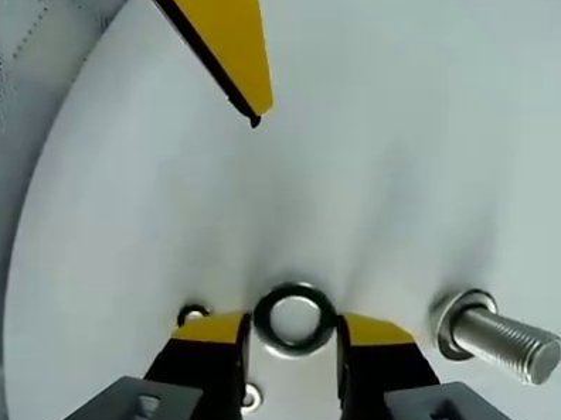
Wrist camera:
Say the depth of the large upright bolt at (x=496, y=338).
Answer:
about 0.081 m
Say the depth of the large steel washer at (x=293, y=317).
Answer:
about 0.125 m
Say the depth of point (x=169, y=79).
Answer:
about 0.136 m
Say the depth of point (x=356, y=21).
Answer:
about 0.136 m
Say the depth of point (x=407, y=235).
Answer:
about 0.127 m
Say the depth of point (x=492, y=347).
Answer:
about 0.081 m
